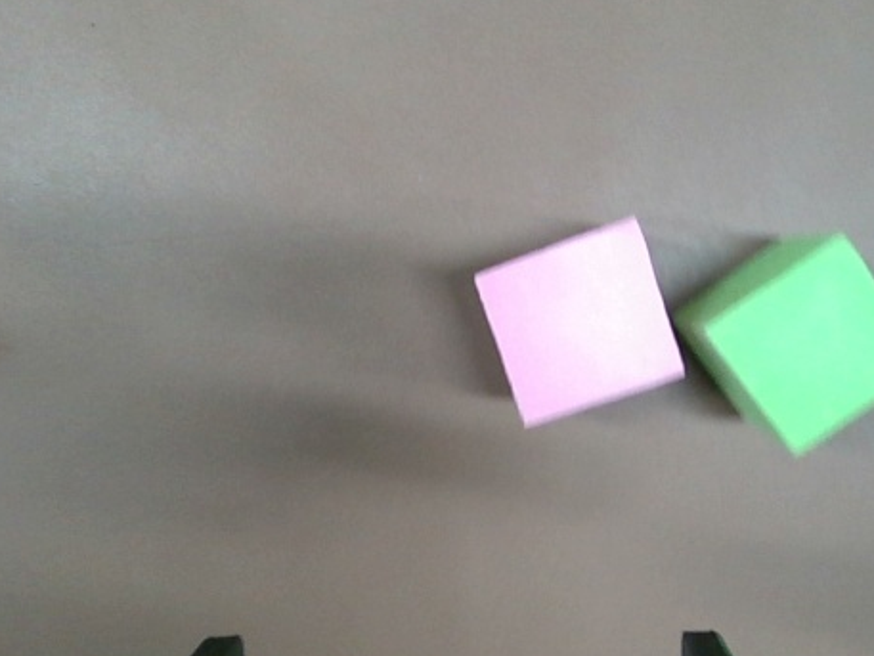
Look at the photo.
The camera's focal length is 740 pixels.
Would the pale pink block near <576, 314> mostly fit inside a crop of the image's left half?
(A) yes
(B) no
B
To stack the green block near <798, 333> on top of the pale pink block near <576, 314>, which way across the picture must the green block near <798, 333> be moved, left or right?
(A) left
(B) right
A
If this photo were mirrored horizontally, on which side of the green block near <798, 333> would the gripper appear, right or left?
(A) right
(B) left
A
